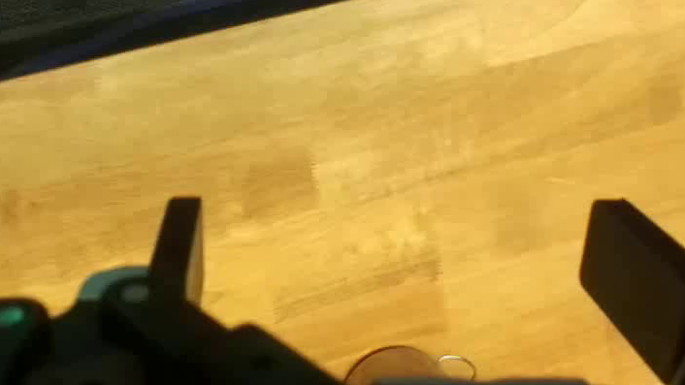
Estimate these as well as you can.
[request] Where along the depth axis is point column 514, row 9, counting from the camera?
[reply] approximately 20.7 in
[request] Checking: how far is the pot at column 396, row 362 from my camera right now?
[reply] approximately 22.1 in
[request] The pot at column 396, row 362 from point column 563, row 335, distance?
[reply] approximately 5.6 in
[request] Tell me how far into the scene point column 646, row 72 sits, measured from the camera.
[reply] approximately 22.1 in
